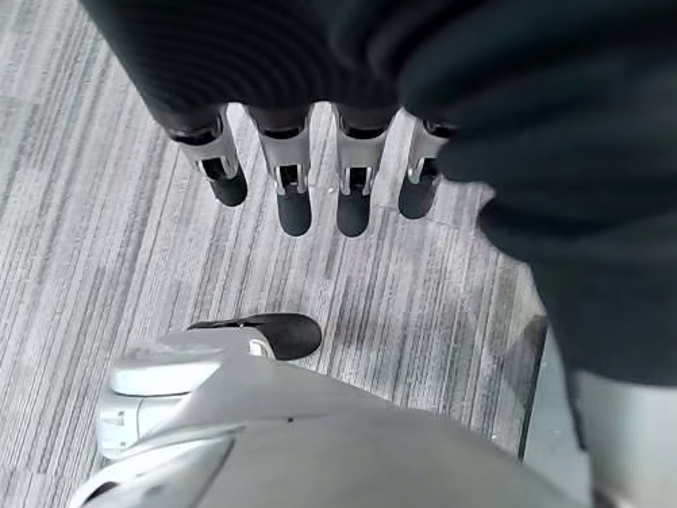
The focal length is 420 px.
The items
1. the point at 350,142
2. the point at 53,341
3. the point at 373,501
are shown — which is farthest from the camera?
the point at 53,341

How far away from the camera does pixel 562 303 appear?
0.07 metres

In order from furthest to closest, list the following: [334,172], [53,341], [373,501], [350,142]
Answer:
[334,172] > [53,341] > [350,142] > [373,501]

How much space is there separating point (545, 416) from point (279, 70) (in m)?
0.56

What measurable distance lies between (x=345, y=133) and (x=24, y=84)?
1.699 feet

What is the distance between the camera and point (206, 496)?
0.09 m

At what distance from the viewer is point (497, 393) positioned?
56.4 cm

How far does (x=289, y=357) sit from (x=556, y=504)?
0.43 meters

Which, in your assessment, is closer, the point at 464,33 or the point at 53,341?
the point at 464,33

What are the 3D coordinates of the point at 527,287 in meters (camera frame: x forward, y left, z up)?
(0.602, -0.268, -0.048)

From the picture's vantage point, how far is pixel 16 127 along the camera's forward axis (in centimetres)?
47.3

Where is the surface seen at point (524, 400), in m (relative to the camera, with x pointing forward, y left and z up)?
(0.566, -0.255, -0.201)

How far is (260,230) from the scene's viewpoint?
1.720 ft

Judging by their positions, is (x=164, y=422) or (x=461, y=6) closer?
(x=461, y=6)

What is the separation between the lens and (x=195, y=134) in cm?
12.4

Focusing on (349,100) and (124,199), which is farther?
(124,199)

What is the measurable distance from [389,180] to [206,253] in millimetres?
260

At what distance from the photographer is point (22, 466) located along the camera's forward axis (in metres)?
0.42

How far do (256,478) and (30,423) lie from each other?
471 mm

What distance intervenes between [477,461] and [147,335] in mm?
452

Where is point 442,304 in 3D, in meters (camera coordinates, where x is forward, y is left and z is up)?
(0.567, -0.141, -0.069)

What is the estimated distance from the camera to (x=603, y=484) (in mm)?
89

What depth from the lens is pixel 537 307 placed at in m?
0.60
